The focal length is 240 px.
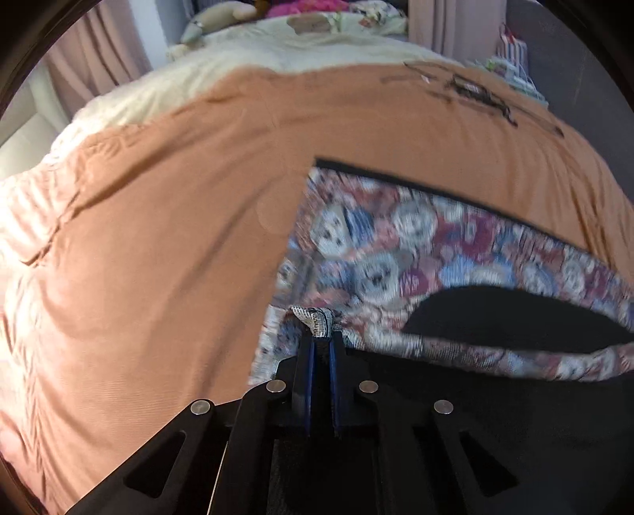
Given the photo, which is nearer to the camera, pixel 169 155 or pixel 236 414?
pixel 236 414

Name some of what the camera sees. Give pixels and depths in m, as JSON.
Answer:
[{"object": "orange blanket", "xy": [159, 238], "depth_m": 0.174}]

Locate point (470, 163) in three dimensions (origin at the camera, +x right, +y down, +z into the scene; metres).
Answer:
(0.152, -0.110, 0.188)

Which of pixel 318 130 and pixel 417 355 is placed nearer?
pixel 417 355

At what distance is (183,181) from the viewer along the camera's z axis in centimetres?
20.2

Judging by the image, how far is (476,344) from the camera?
11.9 cm

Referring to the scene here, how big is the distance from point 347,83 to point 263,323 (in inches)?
13.67

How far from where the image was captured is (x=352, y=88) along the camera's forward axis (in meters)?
0.261

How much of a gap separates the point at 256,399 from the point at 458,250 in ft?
0.501

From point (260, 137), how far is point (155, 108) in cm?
36.7

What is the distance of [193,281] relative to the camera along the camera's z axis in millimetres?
153

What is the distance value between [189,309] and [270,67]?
0.483 metres

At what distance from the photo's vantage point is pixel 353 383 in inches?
3.12

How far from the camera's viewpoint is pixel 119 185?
220 mm

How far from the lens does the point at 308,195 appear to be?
6.74 inches

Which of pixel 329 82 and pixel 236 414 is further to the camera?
pixel 329 82

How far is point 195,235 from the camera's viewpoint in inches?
6.67

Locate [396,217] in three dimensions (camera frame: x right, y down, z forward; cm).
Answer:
(5.3, -3.8, 15.6)
